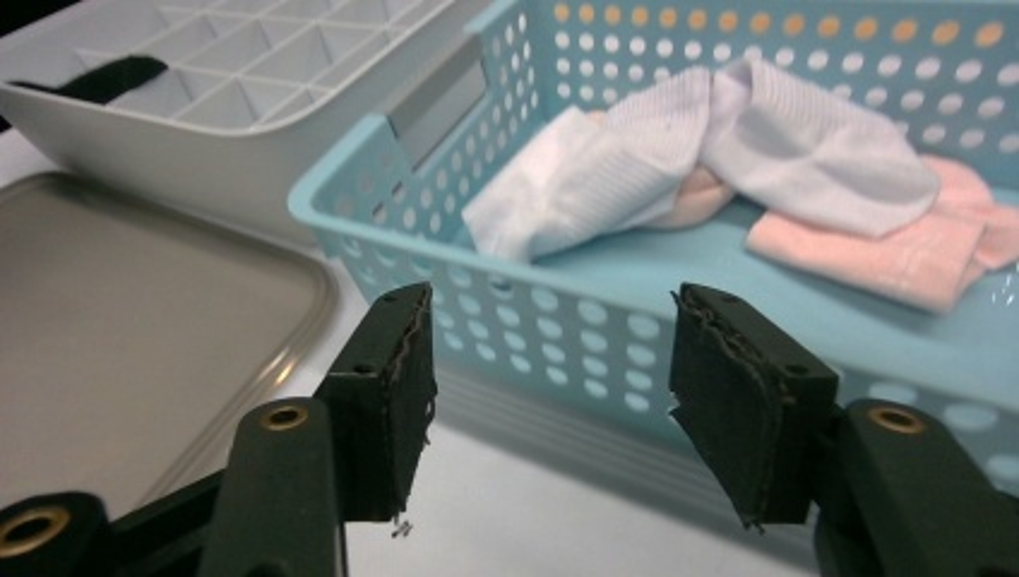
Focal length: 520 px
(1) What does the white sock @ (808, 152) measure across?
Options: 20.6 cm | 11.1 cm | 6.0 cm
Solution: 6.0 cm
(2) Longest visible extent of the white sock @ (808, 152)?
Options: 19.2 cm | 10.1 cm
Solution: 10.1 cm
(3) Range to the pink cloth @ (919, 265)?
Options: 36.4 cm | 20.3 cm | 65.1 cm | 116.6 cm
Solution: 20.3 cm
